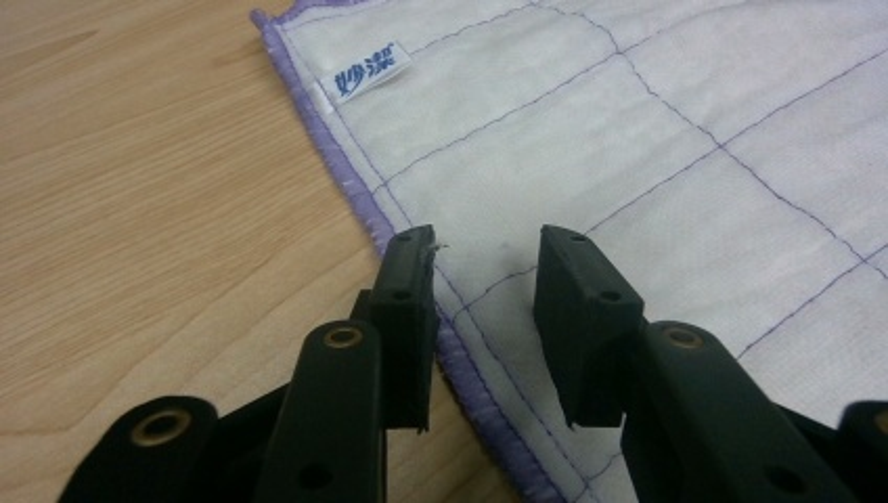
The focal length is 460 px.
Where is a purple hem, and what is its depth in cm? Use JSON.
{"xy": [516, 457], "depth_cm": 9.6}
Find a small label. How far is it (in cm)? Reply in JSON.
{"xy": [357, 78], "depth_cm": 16.0}
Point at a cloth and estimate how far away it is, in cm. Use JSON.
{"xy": [667, 126], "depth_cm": 13.7}
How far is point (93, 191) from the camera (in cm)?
14.3
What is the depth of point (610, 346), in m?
0.072
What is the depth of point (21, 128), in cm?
16.1
